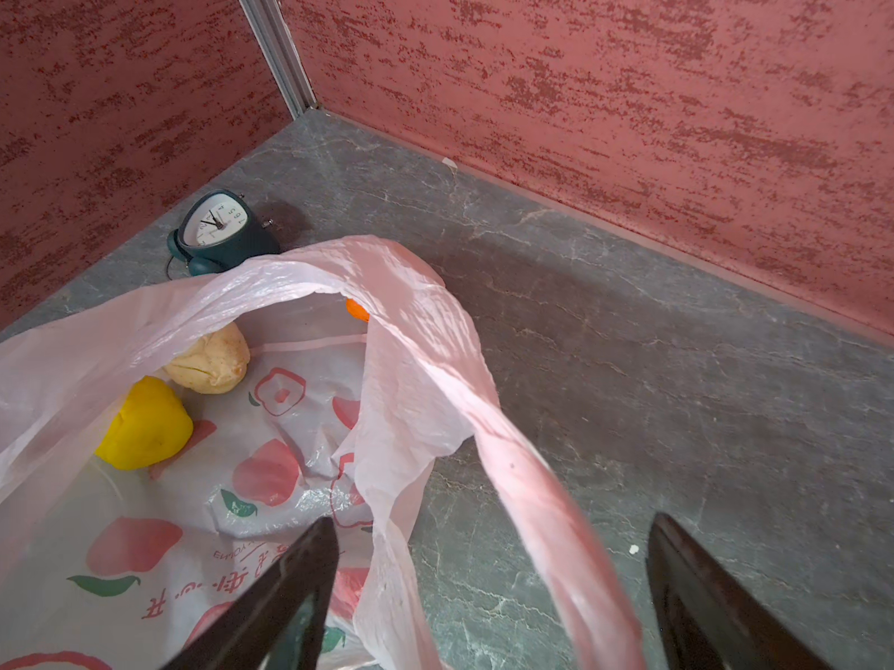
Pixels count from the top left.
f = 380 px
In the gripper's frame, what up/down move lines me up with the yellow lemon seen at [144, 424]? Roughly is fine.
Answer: You'd move 12 cm down.
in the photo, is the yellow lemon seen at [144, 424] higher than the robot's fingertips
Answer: Yes.
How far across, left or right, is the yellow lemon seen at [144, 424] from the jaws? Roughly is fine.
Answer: Just about 27 cm left.
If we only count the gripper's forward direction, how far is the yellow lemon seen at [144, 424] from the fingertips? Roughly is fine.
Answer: It's 18 cm.
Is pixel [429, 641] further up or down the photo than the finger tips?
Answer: In the photo, pixel [429, 641] appears further down.
